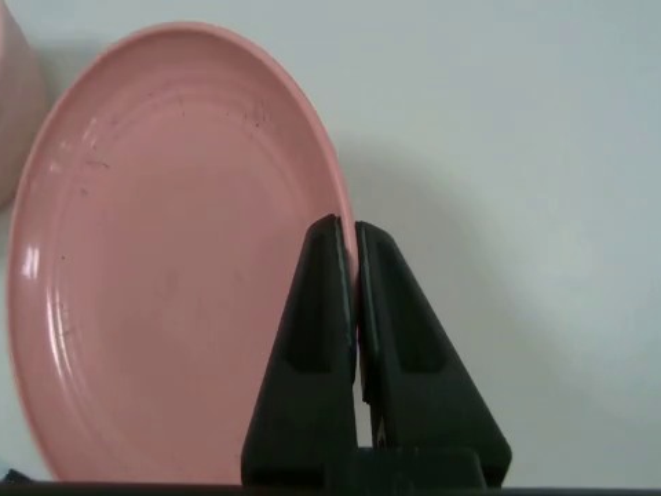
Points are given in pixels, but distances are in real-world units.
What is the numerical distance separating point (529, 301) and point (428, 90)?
14.2 cm

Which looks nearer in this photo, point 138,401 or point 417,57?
point 138,401

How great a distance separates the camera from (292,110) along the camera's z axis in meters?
0.135

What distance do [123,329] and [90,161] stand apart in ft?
0.238

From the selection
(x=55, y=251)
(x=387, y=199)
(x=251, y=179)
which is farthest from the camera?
(x=387, y=199)

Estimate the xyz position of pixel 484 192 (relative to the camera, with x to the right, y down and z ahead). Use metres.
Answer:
(0.085, -0.031, 0.254)

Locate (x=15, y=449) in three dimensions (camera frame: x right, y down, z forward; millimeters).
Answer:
(-156, 100, 217)

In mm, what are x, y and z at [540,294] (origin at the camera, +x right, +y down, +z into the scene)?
(106, 23, 231)

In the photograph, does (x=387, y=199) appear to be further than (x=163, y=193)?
Yes

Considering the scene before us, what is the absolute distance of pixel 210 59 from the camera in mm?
152

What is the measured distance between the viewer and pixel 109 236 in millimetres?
188

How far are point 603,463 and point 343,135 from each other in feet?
0.695

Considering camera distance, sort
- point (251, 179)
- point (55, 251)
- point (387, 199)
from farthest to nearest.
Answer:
1. point (387, 199)
2. point (55, 251)
3. point (251, 179)

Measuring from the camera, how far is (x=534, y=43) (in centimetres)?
29.4

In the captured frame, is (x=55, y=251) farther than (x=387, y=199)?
No

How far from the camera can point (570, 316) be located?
226 mm

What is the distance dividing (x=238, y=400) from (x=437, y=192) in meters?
0.159

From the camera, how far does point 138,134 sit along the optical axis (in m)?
0.177

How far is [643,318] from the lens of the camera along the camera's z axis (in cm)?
22.4

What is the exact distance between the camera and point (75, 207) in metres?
0.192

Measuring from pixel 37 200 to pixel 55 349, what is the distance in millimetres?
66

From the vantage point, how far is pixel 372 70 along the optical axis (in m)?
0.292

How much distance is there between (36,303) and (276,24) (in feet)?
0.777
